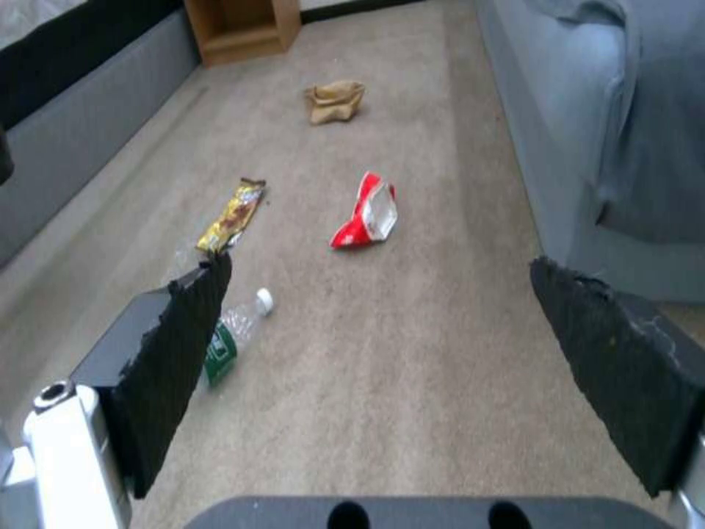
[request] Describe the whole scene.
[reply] Two dark gripper fingers reach over a beige carpet littered with a clear bottle, a yellow wrapper, a red-and-white packet and a crumpled brown item. Blue-grey fabric-covered furniture stands on the right, and a grey padded piece of furniture runs along the left. A wooden unit is at the back.
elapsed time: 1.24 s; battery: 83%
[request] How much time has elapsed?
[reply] The elapsed time is 1.24 s.
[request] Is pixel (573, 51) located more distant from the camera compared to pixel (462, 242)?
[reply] no
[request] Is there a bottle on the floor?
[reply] Yes, there is.
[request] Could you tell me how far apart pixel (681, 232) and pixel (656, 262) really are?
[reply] Roughly 100mm.
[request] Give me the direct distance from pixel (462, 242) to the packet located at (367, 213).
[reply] Roughly 182mm in a straight line.
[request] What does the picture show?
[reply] A gripper's view of a carpeted floor with a plastic bottle, wrappers and a crumpled brown item lying on it.
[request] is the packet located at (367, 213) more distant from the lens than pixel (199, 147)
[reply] no
